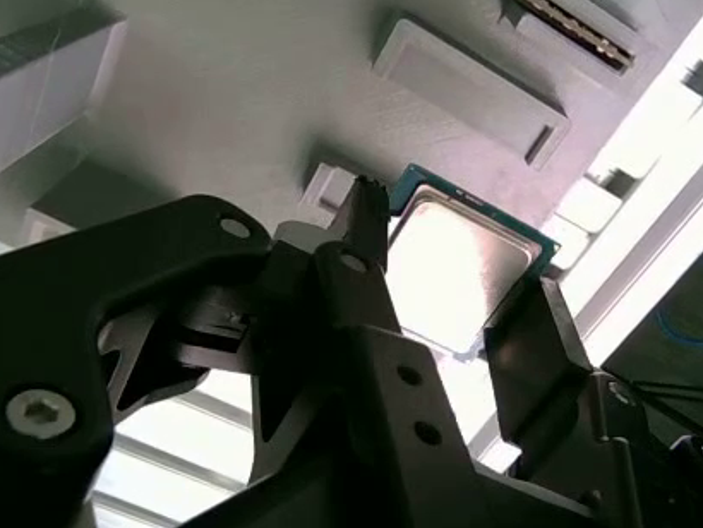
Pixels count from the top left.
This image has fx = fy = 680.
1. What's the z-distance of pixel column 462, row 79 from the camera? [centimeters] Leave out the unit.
19.6
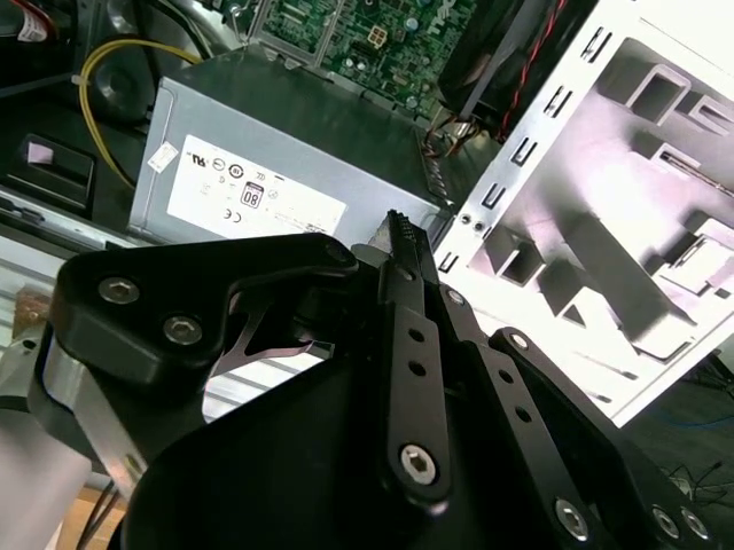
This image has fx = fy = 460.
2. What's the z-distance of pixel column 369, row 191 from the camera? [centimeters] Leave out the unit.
21.1
